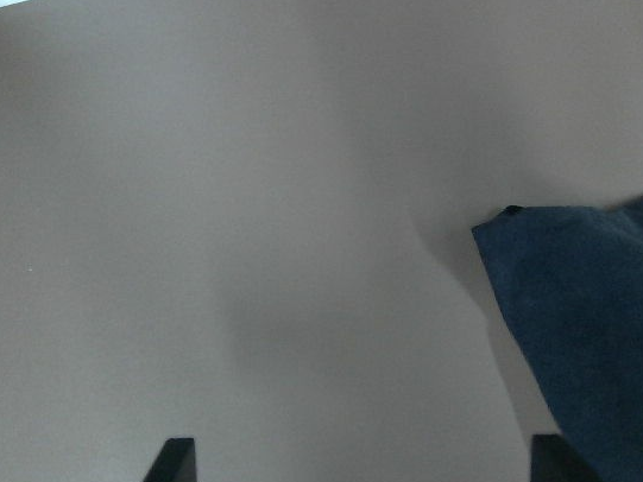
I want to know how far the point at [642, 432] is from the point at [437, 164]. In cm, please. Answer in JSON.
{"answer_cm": 16.3}

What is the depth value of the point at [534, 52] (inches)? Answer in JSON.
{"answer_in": 12.7}

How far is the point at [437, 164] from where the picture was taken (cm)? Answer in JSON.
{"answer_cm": 30.3}

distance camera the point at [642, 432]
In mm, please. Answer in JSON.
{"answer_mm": 256}

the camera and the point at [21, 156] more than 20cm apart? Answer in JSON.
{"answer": true}

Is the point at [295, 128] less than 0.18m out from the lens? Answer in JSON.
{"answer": false}

